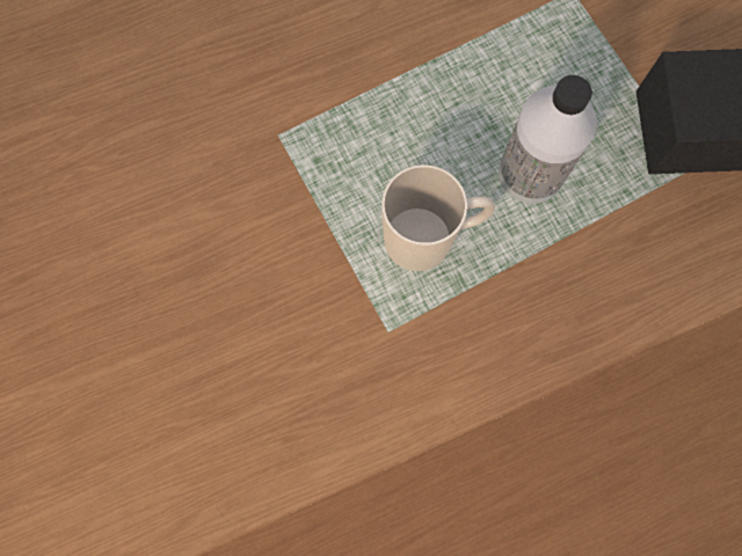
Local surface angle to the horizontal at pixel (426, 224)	0 deg
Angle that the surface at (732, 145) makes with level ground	89 deg
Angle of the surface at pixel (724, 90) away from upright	90 deg
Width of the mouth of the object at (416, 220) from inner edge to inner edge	3 inches
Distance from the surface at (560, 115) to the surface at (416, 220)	8 inches
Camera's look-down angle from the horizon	75 deg
